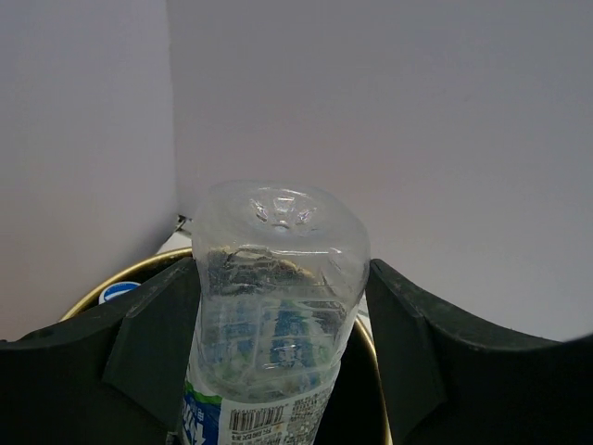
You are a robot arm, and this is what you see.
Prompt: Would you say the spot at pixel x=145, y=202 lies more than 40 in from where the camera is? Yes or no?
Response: no

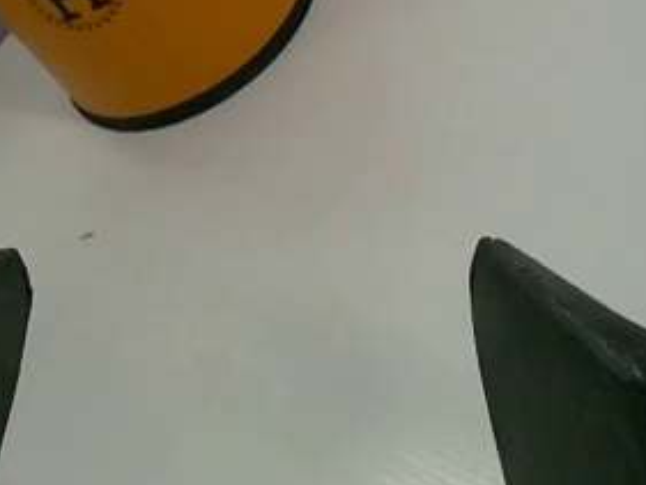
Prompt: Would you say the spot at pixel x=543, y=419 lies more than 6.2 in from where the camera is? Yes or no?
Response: no

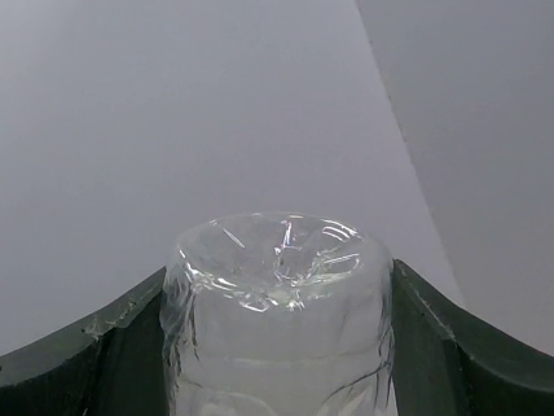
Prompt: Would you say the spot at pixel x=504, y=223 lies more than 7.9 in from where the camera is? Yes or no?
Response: yes

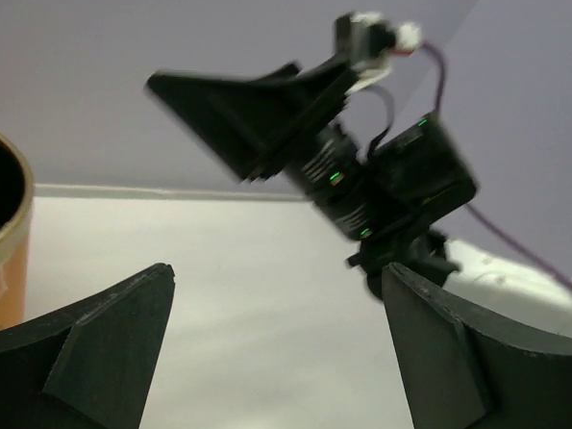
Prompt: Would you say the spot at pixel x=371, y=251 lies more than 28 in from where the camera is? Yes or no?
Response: no

